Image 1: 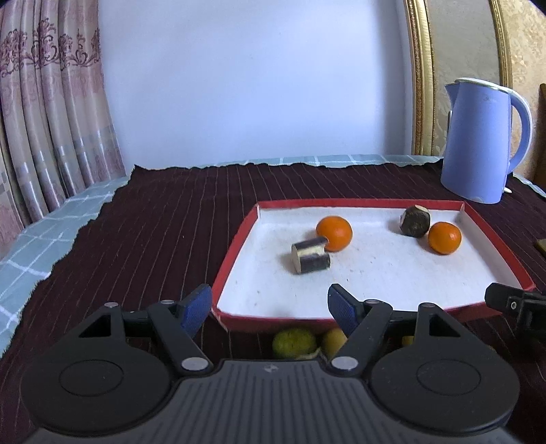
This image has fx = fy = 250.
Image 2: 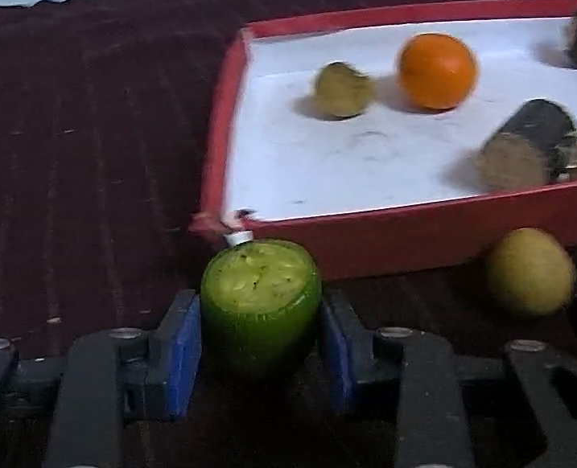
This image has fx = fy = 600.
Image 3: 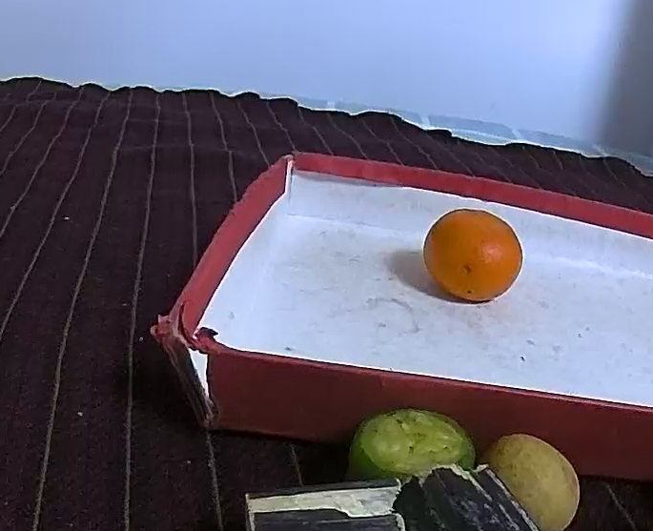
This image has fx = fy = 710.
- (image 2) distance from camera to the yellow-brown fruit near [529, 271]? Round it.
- Estimated at 7 inches.
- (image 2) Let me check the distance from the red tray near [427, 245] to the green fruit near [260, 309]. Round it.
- My estimate is 3 inches.
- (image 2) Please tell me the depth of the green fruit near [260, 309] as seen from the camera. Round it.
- Approximately 6 inches.
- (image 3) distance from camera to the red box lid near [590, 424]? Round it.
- About 8 inches.
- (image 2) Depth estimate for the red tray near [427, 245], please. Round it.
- Estimated at 8 inches.
